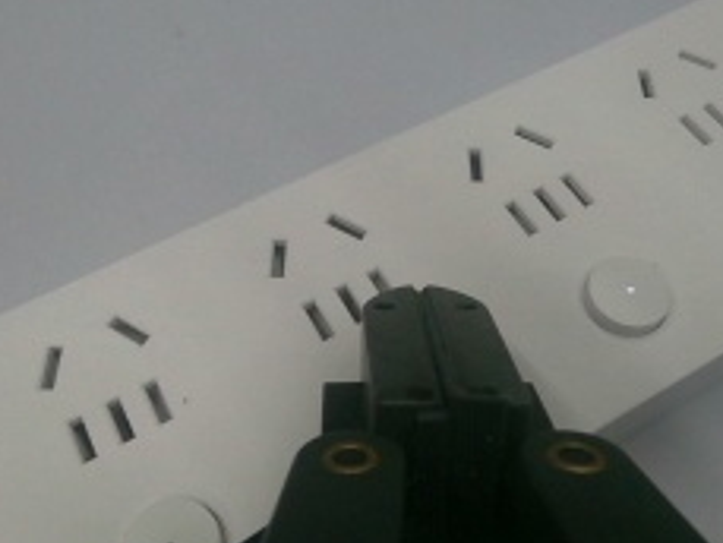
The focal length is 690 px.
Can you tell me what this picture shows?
A dark gripper is held over a long white power strip that lies on a plain grey surface.

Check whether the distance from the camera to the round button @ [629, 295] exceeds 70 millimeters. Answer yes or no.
yes

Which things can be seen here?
Power strip, sockets, round buttons, black gripper, grey surface

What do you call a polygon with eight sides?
An octagon

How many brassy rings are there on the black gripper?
There are two brassy rings on it.

